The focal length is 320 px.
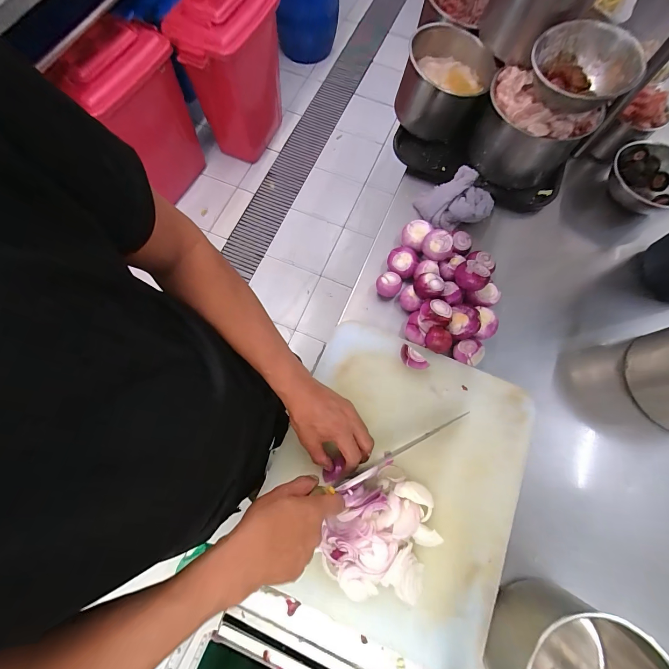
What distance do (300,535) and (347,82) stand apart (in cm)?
232.2

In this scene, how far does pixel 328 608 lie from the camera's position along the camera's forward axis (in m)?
0.420

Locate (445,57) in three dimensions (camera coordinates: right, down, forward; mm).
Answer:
(226, -565, 645)

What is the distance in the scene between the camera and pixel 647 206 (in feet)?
1.979

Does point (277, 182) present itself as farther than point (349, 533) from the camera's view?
Yes

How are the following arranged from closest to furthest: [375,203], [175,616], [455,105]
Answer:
[175,616], [455,105], [375,203]

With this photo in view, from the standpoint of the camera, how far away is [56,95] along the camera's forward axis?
232 millimetres

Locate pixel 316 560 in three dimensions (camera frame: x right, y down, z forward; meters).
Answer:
(-0.024, 0.303, 0.425)

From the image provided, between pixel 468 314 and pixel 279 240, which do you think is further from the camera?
pixel 279 240

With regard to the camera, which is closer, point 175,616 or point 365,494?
point 175,616

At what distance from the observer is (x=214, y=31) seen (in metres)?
1.162

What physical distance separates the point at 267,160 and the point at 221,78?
0.552 m

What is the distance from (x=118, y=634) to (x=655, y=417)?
0.769 m

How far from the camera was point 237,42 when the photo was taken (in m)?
1.184

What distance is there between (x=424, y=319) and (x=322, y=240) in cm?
125.3

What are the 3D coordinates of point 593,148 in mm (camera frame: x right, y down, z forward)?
(559, -400, 681)

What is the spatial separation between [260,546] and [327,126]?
2174 millimetres

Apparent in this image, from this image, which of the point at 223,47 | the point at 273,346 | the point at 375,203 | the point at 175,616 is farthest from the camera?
the point at 375,203

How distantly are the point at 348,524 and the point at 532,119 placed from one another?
70.0 centimetres

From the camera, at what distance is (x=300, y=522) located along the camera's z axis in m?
0.332

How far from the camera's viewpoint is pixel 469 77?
0.657 meters

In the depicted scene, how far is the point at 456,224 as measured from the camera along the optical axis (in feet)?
2.045

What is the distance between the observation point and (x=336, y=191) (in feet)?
5.397
